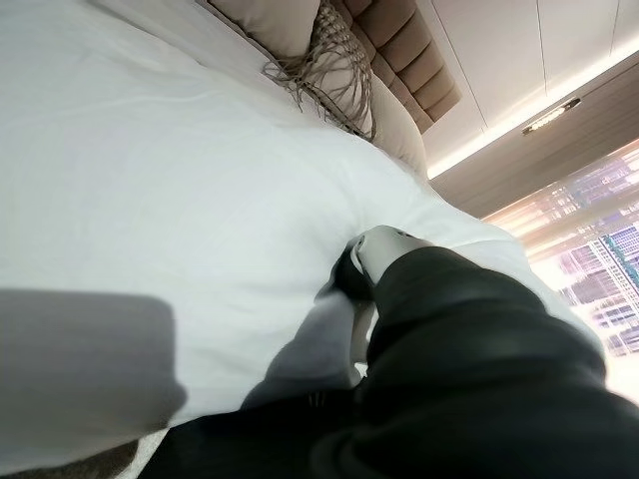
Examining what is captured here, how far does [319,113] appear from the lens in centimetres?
89.5

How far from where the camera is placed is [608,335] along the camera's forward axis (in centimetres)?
144.3

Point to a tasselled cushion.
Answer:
(334, 66)

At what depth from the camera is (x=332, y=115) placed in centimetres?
99.2

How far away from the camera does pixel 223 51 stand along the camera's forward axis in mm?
594
